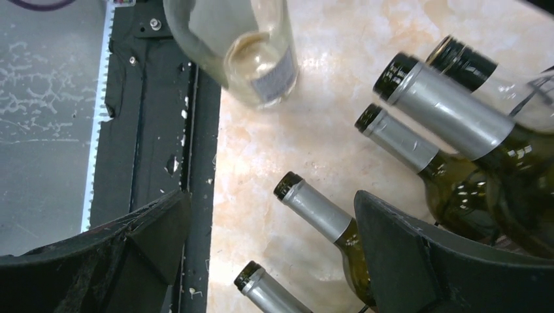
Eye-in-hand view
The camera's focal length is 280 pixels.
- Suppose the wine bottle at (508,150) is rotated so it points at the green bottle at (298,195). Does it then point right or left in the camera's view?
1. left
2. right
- 1
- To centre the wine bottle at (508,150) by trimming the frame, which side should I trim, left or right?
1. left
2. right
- 1
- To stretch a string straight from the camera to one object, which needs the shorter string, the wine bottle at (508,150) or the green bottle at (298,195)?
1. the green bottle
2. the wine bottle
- 2
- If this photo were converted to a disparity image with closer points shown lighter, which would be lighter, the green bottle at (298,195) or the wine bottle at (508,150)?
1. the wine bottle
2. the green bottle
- 1
